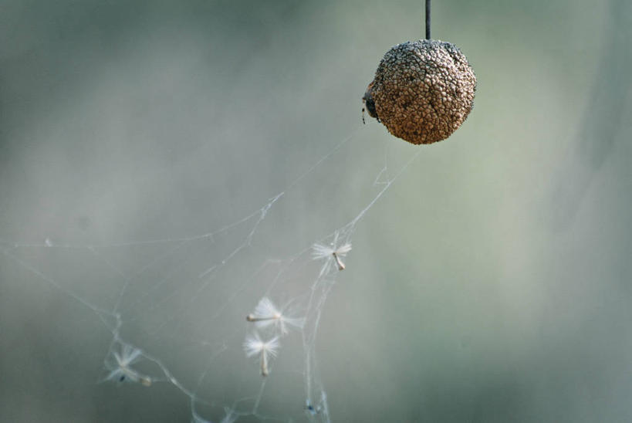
Prompt: how wide is the brown textured ball, more than 1 centimeter? Reply YES or NO.
Response: YES

Prompt: Depth of the brown textured ball from the viewer?
Response: About 16.8 centimeters.

Prompt: How far do you reckon the brown textured ball @ 422,90 is from the dandelion seed @ 272,316?
Response: Just about 7.7 centimeters.

